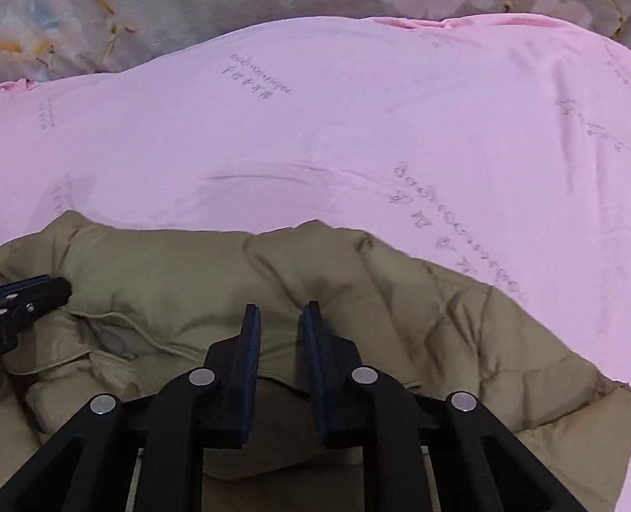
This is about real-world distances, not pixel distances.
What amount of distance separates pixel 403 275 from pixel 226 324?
76mm

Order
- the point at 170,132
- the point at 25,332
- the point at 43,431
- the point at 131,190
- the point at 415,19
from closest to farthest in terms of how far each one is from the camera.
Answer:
the point at 43,431 → the point at 25,332 → the point at 131,190 → the point at 170,132 → the point at 415,19

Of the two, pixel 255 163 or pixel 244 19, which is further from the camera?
pixel 244 19

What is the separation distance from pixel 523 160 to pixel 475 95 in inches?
3.24

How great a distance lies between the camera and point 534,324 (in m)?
0.121

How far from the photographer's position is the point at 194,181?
22.6 centimetres

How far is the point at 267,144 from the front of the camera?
0.760ft

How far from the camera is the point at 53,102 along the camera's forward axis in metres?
0.335

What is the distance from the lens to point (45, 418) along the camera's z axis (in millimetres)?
107

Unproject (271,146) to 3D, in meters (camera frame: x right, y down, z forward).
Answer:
(-0.032, -0.082, 0.230)

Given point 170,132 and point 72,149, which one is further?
point 72,149

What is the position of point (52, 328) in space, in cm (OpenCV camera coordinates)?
(-14.7, 4.5, 13.6)

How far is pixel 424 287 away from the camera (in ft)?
0.433

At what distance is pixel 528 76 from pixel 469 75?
81 millimetres

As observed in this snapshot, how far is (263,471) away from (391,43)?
1.202ft

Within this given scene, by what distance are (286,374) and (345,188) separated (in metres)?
0.125

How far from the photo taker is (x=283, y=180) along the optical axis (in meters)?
0.212

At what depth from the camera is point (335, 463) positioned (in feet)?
0.327

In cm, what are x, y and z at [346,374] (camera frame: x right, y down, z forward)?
(0.9, 3.2, 8.3)

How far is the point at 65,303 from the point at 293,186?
0.163 metres

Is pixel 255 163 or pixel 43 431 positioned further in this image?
pixel 255 163

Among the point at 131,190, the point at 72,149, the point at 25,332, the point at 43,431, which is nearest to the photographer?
the point at 43,431

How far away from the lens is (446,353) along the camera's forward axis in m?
0.117
